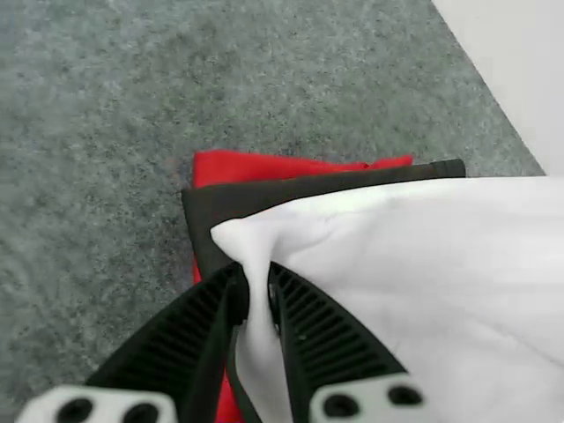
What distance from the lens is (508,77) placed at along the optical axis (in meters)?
0.404

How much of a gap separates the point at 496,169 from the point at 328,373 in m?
0.331

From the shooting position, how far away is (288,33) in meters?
0.311

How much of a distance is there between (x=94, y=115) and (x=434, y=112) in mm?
267

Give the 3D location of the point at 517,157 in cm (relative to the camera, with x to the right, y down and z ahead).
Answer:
(22.4, -4.6, 36.6)

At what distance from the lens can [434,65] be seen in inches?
14.24

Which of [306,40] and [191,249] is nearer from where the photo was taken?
[191,249]

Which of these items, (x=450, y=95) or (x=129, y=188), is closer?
(x=129, y=188)

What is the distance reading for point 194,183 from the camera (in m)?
0.240

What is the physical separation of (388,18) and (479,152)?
143mm

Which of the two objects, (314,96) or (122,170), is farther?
(314,96)

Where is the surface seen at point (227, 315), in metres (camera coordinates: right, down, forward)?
(-0.012, 0.030, 0.111)

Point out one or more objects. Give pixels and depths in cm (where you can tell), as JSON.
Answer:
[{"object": "red shirt", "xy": [255, 166], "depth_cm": 25.1}, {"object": "white shirt", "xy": [414, 255]}, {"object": "folded black shirt", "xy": [264, 199]}]

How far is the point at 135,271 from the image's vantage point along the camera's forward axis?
8.64 inches

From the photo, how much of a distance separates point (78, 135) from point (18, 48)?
0.063 metres

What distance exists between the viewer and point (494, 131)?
1.196 feet

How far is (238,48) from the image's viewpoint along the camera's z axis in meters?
0.289

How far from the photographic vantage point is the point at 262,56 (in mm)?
295
